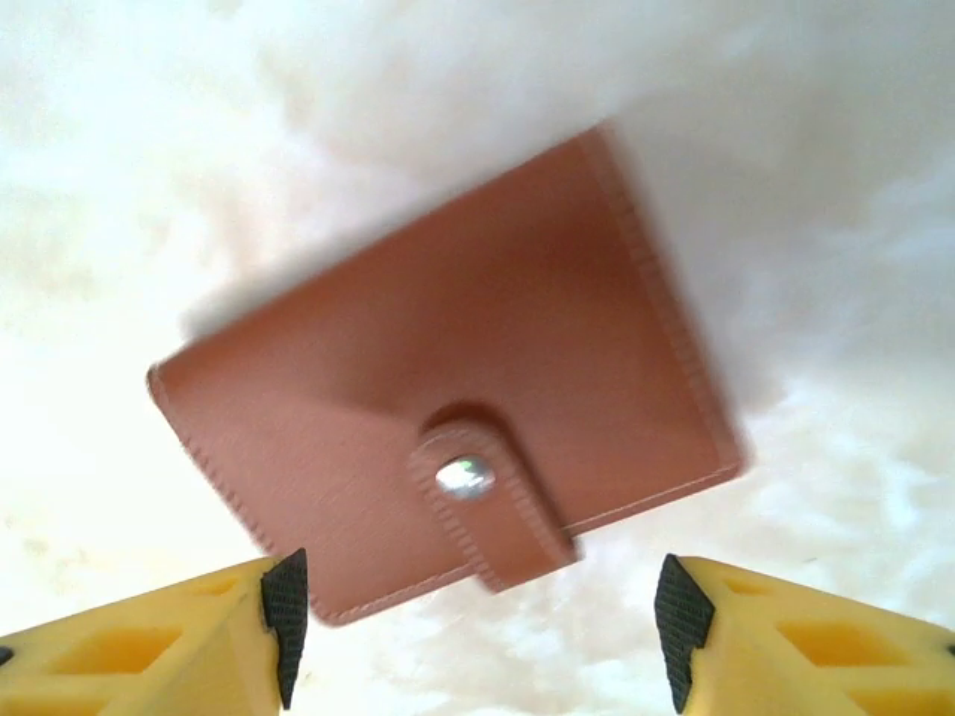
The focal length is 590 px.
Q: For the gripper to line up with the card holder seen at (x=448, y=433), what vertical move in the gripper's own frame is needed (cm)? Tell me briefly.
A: Jog 1.0 centimeters up.
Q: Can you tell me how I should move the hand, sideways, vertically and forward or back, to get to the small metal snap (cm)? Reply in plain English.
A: Should be 0.3 centimeters to the left, 0.1 centimeters up and 2.8 centimeters forward.
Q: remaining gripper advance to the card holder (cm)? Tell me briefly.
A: Close to 3.0 centimeters.
